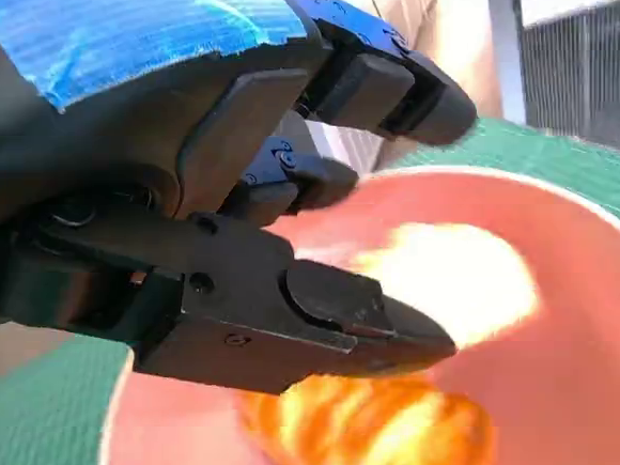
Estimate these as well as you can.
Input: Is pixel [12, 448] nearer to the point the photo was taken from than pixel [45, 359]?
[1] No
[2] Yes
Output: 2
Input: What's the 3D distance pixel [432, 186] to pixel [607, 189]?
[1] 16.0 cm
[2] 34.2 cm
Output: 1
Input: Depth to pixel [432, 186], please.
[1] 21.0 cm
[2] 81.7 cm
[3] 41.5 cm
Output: 1
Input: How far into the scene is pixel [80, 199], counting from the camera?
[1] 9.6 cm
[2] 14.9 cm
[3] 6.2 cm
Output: 3
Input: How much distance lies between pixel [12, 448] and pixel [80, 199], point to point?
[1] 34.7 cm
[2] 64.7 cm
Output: 1
